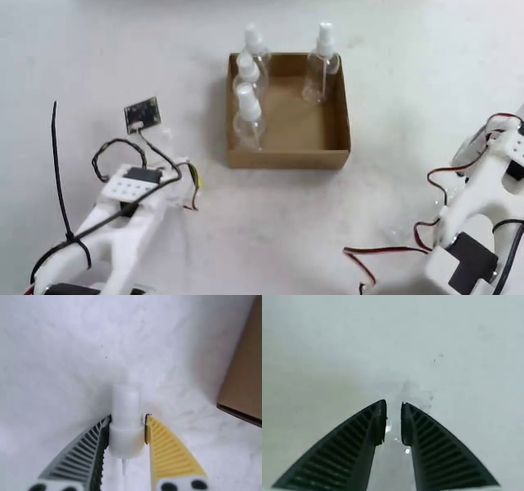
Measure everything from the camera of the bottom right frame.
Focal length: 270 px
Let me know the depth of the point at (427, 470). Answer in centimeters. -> The point at (427, 470) sits about 9.5 cm away.
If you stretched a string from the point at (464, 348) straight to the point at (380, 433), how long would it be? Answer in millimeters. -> About 79 mm, straight-line.
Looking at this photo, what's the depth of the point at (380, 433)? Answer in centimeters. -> Estimated at 12.8 cm.
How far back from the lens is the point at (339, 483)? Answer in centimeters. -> That's 8.9 cm.
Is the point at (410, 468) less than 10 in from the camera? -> yes
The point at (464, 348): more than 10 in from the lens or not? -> no
